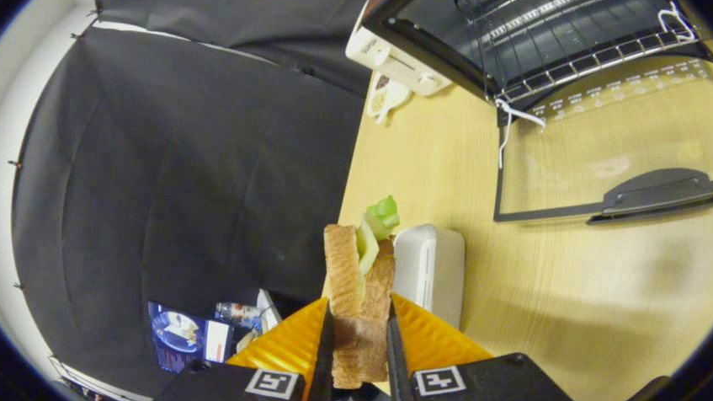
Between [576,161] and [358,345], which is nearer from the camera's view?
[358,345]

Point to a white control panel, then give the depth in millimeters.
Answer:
(385,56), 279 millimeters

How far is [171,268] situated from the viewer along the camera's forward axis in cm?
67.5

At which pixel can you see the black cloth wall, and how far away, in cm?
(176, 160), 66.9 cm

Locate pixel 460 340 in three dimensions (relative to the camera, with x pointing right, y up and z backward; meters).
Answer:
(0.041, -0.064, -0.088)

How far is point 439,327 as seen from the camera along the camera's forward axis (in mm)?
102

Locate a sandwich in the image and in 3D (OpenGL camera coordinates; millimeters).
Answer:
(357, 287), at (0, -47, -121)

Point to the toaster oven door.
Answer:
(623, 152)

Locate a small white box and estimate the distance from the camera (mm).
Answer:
(433, 275), 212 mm

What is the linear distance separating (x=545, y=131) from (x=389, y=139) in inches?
10.56

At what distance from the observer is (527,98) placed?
7.49 inches

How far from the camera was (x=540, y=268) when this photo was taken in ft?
0.585

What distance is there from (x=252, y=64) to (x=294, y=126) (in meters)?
0.294

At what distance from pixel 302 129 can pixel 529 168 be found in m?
0.748

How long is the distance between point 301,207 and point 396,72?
2.055ft

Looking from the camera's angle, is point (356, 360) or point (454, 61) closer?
point (356, 360)

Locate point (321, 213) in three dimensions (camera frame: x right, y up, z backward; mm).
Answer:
(-116, -50, -887)

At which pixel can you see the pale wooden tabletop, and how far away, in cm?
(571, 303), 14.2 cm

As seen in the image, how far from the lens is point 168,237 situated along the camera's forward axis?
67.1 cm

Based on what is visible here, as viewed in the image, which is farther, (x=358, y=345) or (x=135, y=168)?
(x=135, y=168)

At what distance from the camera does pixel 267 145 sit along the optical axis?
793 millimetres

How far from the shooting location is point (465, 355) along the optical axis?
0.077m

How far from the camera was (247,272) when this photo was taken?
790 millimetres
